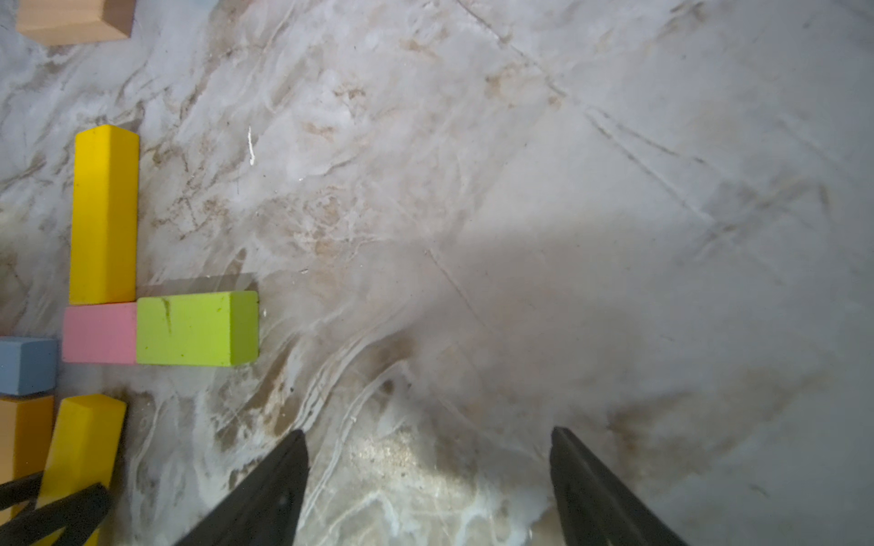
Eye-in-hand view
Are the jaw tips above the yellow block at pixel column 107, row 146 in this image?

no

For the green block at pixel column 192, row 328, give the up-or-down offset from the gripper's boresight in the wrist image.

up: 0.006 m

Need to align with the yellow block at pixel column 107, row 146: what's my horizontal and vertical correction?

left: 0.174 m; up: 0.070 m

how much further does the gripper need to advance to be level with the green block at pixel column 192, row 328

0.047 m

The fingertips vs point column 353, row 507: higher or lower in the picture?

higher

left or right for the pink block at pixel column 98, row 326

left

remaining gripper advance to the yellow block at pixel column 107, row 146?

0.109 m

